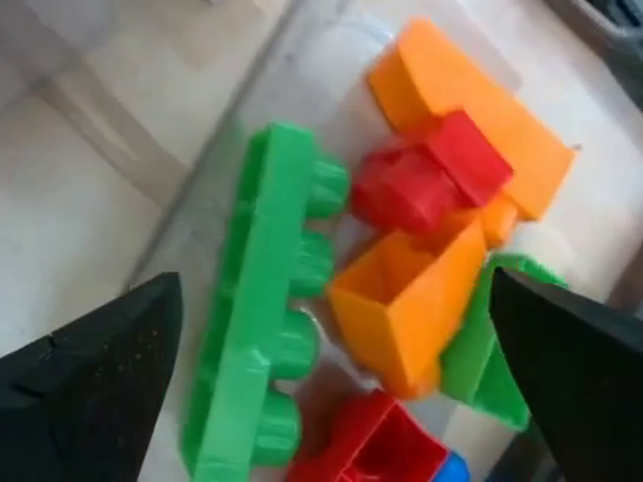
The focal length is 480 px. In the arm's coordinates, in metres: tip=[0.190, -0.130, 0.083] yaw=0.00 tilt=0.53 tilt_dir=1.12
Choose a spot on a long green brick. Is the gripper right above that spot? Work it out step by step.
Long green brick: pixel (262, 307)
Where the gripper would land: (287, 288)
Error right in the picture ≈ -0.009 m
Error up in the picture ≈ -0.006 m
Picture right, in the arm's axes = (cos(yaw), sin(yaw)) = (cos(0.00), sin(0.00)) = (1.000, 0.000)
Picture up, in the arm's axes = (-sin(yaw), cos(yaw)) = (0.000, 1.000)
Move = error right × picture right + error up × picture up = -0.009 × (1.000, 0.000) + (-0.006) × (0.000, 1.000) = (-0.009, -0.006) m
New position = tip + move = (0.190, -0.130) + (-0.009, -0.006) = (0.181, -0.136) m
Length of the move = √((-0.009)² + (-0.006)²) = 0.011 m
Lined up (within 0.02 m)? 0.011 < 0.02, so yes
